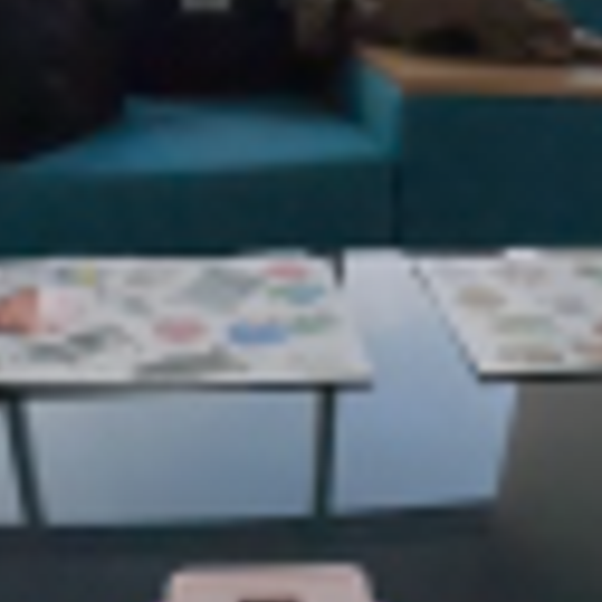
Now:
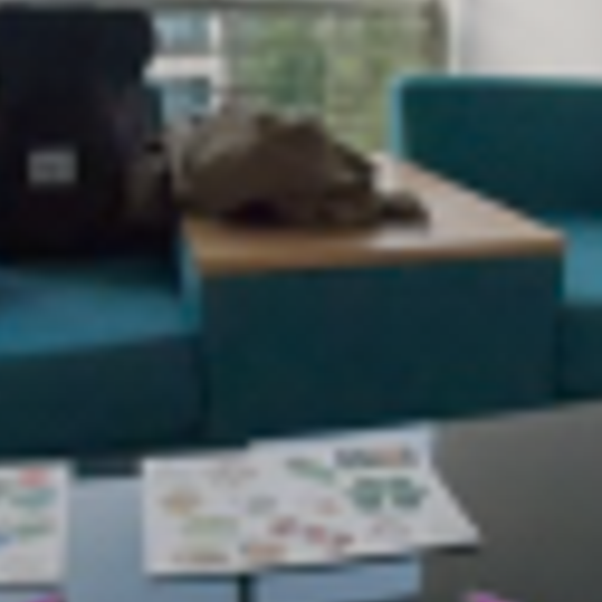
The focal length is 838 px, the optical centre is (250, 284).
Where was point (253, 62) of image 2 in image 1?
out of view
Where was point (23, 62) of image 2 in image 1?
out of view
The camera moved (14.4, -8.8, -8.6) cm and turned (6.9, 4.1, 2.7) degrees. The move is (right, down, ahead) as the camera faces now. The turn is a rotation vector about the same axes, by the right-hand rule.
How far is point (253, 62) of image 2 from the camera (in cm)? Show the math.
Same point in image 1: out of view, so can't triangulate
Depth ≈ 304.7 cm
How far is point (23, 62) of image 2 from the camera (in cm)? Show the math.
Same point in image 1: out of view, so can't triangulate
Depth ≈ 132.1 cm
